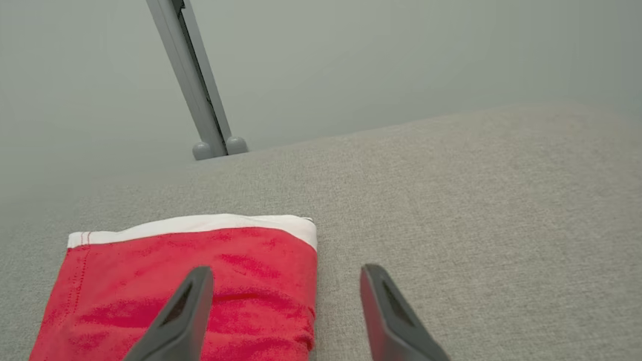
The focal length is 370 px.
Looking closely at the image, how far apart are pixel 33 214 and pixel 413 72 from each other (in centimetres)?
63.5

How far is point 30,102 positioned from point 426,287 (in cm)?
80.2

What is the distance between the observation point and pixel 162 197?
350 mm

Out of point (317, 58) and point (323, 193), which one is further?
point (317, 58)

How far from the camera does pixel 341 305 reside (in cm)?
21.3

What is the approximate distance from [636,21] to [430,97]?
35.1cm

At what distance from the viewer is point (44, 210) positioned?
1.203 feet

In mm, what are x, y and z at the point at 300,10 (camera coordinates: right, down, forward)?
(-37, -273, 650)

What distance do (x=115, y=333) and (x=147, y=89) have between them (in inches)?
24.52

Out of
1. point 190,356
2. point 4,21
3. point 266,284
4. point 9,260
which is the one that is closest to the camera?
point 190,356

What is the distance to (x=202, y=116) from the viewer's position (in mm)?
735

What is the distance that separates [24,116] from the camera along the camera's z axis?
691mm

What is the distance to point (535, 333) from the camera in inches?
7.48

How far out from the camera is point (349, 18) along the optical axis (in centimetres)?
66.4

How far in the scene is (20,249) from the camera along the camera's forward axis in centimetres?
30.5

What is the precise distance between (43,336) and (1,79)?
0.69 metres

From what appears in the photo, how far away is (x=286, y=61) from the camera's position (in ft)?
2.27

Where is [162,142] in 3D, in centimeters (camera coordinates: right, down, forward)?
(-32.7, -7.8, 75.0)

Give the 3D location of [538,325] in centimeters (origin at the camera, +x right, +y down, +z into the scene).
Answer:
(11.4, 7.6, 19.4)

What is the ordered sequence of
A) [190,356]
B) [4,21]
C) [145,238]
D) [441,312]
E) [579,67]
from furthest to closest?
[579,67] > [4,21] > [145,238] > [441,312] > [190,356]

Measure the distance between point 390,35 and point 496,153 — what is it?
1.342 ft

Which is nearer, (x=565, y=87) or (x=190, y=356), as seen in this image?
(x=190, y=356)

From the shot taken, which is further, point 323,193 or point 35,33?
point 35,33
